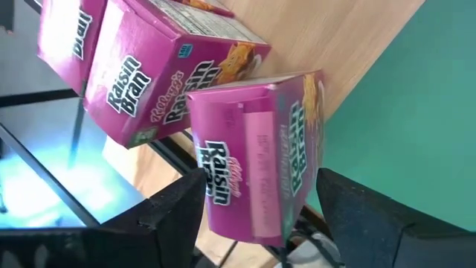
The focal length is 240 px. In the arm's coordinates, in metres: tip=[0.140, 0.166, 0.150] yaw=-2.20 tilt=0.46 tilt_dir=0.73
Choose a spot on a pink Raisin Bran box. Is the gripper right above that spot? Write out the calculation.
Pink Raisin Bran box: pixel (256, 167)
Spot straight below the gripper: (262, 178)
Error right in the picture ≈ 0.002 m
Error up in the picture ≈ 0.010 m
Picture right, in the arm's axes = (cos(yaw), sin(yaw)) = (cos(-2.20), sin(-2.20)) = (-0.589, -0.808)
Picture up, in the arm's axes = (-sin(yaw), cos(yaw)) = (0.808, -0.589)
Move = error right × picture right + error up × picture up = 0.002 × (-0.589, -0.808) + 0.010 × (0.808, -0.589) = (0.007, -0.008) m
Goal = tip + move = (0.140, 0.166) + (0.007, -0.008) = (0.147, 0.158) m
Distance to move = √(0.007² + (-0.008)²) = 0.011 m
Lined up (within 0.02 m)? 0.011 < 0.02, so yes
